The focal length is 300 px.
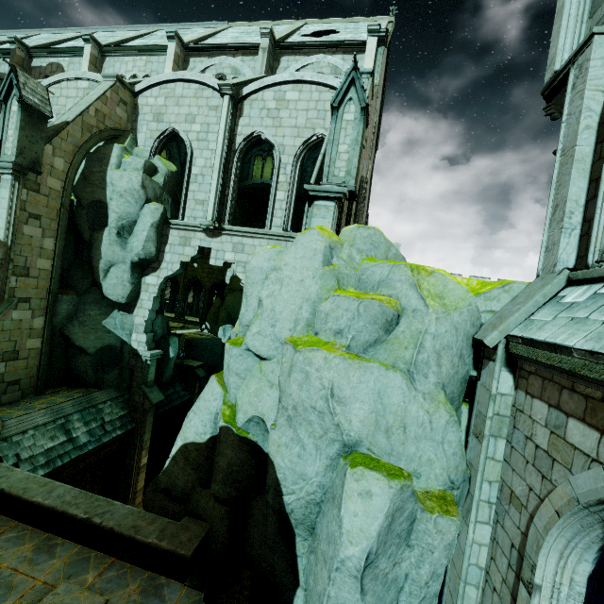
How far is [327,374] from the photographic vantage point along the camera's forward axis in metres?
5.38

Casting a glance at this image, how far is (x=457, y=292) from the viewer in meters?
6.07

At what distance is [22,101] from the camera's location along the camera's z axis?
1073 centimetres

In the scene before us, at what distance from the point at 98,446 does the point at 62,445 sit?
1.47m

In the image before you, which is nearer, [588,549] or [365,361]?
[588,549]

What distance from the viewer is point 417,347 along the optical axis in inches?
221

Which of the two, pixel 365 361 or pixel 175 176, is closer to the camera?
pixel 365 361

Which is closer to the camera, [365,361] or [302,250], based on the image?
[365,361]

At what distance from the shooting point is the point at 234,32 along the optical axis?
70.0 feet

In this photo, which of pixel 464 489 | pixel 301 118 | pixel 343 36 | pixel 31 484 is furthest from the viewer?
pixel 343 36

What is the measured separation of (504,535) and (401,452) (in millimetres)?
2028

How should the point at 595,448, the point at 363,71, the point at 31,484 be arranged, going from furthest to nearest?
1. the point at 363,71
2. the point at 31,484
3. the point at 595,448

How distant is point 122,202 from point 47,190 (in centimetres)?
260

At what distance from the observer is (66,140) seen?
40.9 feet

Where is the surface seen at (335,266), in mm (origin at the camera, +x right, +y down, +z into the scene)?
(834, -881, 7516)

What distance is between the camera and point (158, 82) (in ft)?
49.4

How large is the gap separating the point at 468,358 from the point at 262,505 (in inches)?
218

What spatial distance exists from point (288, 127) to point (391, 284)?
10.8m

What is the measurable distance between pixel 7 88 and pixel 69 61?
13704mm

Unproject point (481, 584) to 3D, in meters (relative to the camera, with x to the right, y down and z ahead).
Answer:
(3.25, 5.11, 5.46)

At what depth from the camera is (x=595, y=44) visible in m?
5.36

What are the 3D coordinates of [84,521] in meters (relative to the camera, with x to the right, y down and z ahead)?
(-4.99, 5.04, 6.93)

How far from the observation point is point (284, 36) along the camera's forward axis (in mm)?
18281
